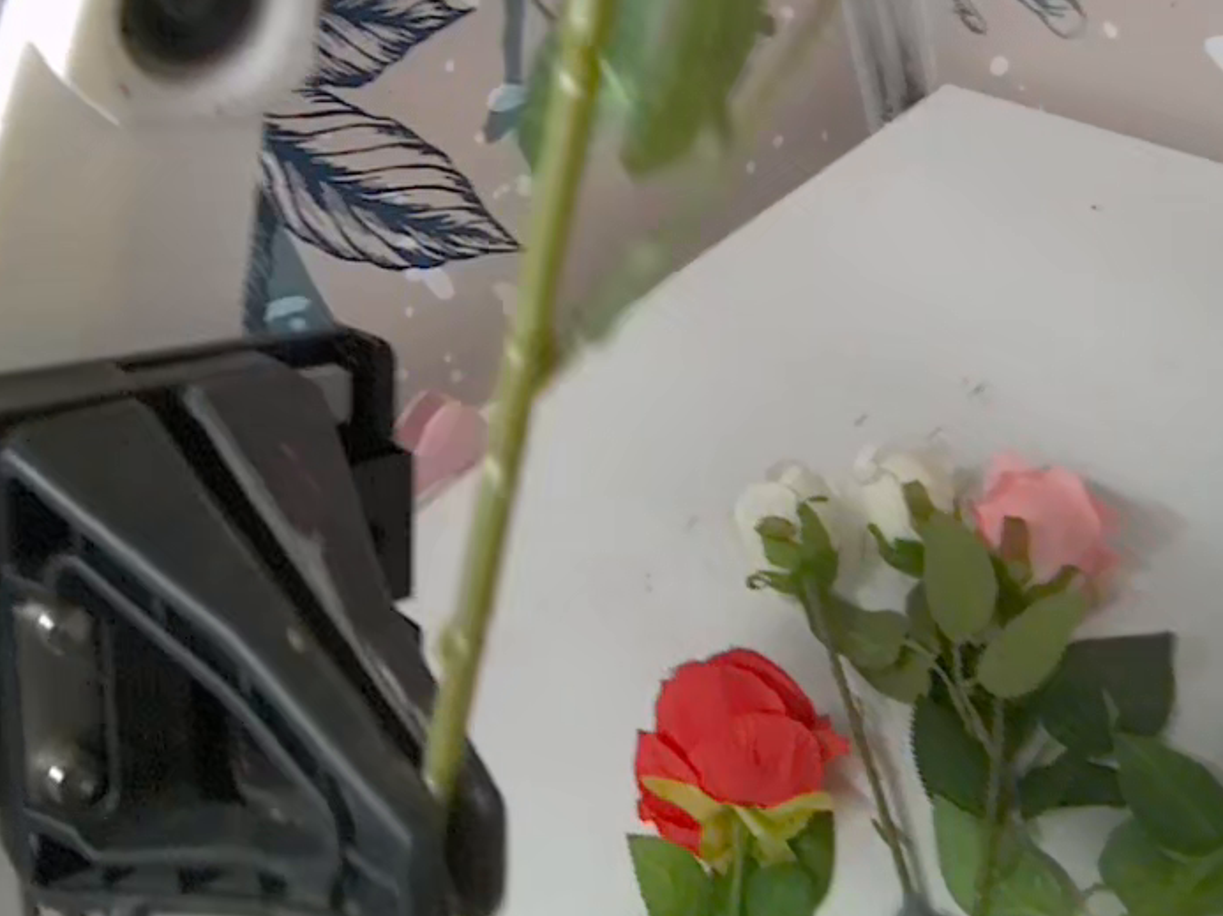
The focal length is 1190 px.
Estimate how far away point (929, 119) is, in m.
0.843
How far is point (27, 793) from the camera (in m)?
0.164
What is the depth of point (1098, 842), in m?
0.435
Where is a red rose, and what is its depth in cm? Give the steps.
Position in the image: (736, 750)
Opposite edges: (655, 718), (823, 802)
Size in pixels = sqrt((823 - 655)^2 + (802 - 718)^2) = 188 px
Actual size ≈ 7.0 cm
Depth = focal length * actual size / size in pixels = 1190 * 7.0 / 188 = 44.3 cm
